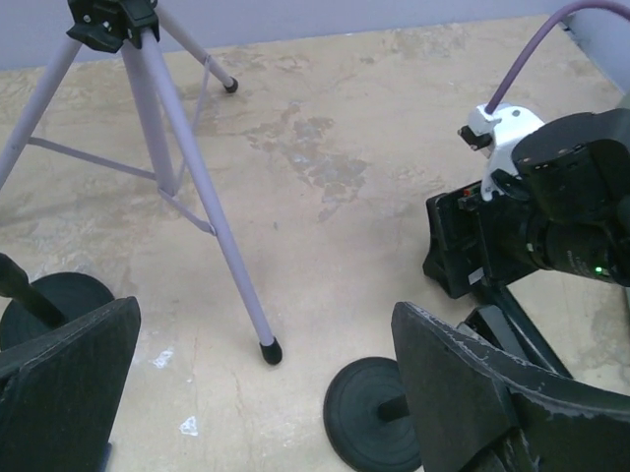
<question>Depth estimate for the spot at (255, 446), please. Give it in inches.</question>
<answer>15.2 in</answer>
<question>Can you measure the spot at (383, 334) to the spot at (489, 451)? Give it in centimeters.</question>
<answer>38.7 cm</answer>
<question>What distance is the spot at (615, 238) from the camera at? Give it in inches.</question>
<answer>11.3 in</answer>
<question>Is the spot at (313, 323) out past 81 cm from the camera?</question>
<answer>Nope</answer>
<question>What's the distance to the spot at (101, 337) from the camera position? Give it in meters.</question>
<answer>0.112 m</answer>
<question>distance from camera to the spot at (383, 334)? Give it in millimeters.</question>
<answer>460 mm</answer>
